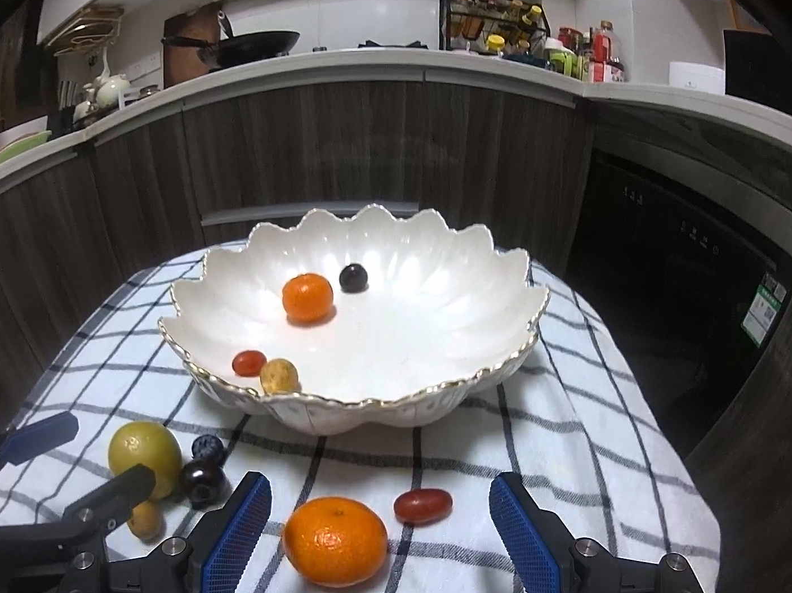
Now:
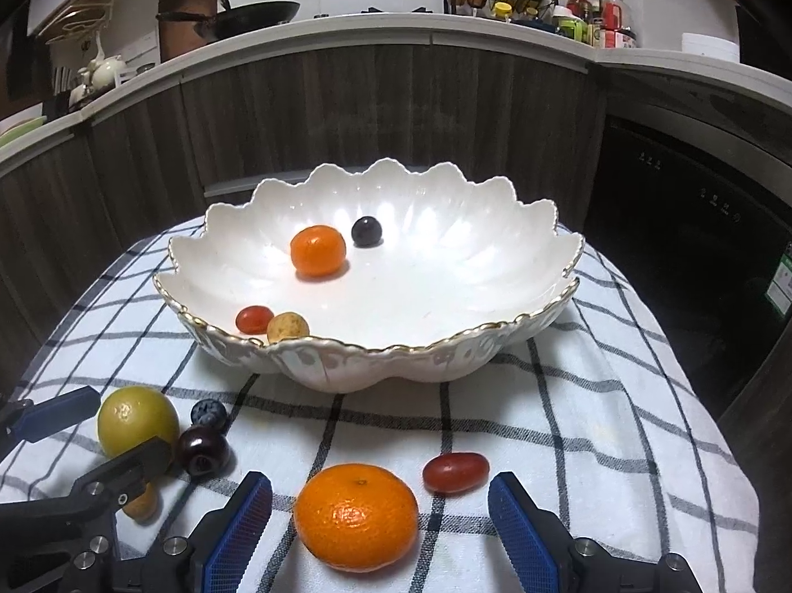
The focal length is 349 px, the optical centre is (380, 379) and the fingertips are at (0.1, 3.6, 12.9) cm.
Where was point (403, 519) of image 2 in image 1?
[372, 544]
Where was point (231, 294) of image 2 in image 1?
[228, 337]
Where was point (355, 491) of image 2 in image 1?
[333, 520]
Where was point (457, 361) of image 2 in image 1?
[421, 412]
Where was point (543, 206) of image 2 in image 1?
[517, 255]
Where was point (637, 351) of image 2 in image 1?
[603, 391]
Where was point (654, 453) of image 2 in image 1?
[609, 488]
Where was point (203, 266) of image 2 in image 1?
[202, 309]
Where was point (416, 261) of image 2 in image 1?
[398, 307]
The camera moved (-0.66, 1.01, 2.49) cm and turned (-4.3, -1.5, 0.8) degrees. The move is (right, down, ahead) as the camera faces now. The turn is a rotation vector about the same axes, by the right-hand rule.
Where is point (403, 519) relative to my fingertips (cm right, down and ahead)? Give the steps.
In image 1: (372, 544)
Lens distortion: small
With the camera's turn undone = (372, 544) rotated by (4.3, 1.5, -0.8) degrees = (383, 513)
Disparity in x = 383 - 403 = -20 px
Pixels from centre = 383 - 380 = 3 px
Depth = (focal length · move right - pixels from centre · move ahead) / disparity = (349 · (-0.66) - 3 · 2.49) / (-20) = (-230.34 - 7.47) / (-20) = -237.81 / (-20) = 11.9 cm
Right of the camera ≈ 0.8 cm
Down from the camera ≈ 5.0 cm
Offset = (right, down, depth) - fingertips = (0.8, 5.0, 11.9) - (0.1, 3.6, 12.9) = (0.7, 1.4, -1.0) cm
Is that point where the fingertips would close? maybe
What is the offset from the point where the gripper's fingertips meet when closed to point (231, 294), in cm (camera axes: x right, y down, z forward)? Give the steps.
In image 1: (228, 337)
Lens distortion: too large to triangulate
Depth by eye ≈ 23.7 cm
Right of the camera ≈ -11.1 cm
Down from the camera ≈ -6.3 cm
Offset = (right, down, depth) - fingertips = (-11.1, -6.3, 23.7) - (0.1, 3.6, 12.9) = (-11.2, -9.9, 10.8) cm
Is that point where the fingertips would close? no
